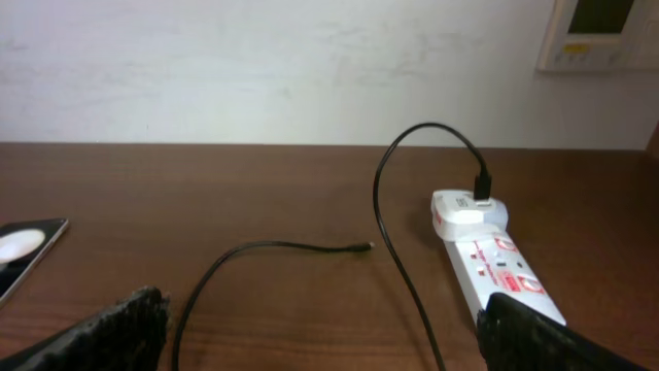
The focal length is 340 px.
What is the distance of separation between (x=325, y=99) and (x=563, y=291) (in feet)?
1.420

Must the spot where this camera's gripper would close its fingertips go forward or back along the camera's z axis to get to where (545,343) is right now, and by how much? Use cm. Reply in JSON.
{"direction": "back", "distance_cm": 2.6}

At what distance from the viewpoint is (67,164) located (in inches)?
22.05

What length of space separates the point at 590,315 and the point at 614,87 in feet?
1.485

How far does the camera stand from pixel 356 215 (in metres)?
0.427

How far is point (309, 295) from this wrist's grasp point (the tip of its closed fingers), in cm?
23.1

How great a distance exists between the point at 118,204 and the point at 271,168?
0.724ft

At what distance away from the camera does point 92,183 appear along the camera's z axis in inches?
19.80

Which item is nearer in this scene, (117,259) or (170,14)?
(117,259)

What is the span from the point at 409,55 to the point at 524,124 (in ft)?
0.806

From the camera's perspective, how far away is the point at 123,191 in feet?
1.588

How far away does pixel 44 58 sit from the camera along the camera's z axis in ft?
1.865

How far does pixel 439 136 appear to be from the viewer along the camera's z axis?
61.2cm

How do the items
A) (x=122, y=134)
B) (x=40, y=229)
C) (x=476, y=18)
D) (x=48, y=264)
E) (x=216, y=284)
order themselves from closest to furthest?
(x=216, y=284), (x=48, y=264), (x=40, y=229), (x=476, y=18), (x=122, y=134)

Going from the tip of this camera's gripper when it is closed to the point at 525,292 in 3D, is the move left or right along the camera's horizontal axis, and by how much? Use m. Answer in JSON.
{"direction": "right", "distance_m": 0.170}

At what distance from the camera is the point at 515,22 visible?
51.3 centimetres

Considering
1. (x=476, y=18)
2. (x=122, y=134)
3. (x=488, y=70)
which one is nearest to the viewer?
(x=476, y=18)

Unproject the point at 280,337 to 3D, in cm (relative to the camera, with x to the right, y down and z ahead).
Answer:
(-3.8, 12.7, 27.5)

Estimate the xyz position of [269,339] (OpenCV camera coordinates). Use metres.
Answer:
(-0.047, 0.127, 0.274)

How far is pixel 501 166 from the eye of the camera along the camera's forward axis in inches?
21.66

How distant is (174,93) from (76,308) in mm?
401

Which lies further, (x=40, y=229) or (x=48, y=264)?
(x=40, y=229)

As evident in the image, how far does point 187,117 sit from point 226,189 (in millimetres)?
210

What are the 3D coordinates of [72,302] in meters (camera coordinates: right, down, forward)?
(-0.236, 0.110, 0.307)

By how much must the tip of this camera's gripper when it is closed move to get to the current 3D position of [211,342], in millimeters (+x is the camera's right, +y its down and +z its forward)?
(-94, 94, 176)

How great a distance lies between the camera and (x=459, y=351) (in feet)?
0.864

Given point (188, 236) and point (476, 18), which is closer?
point (188, 236)
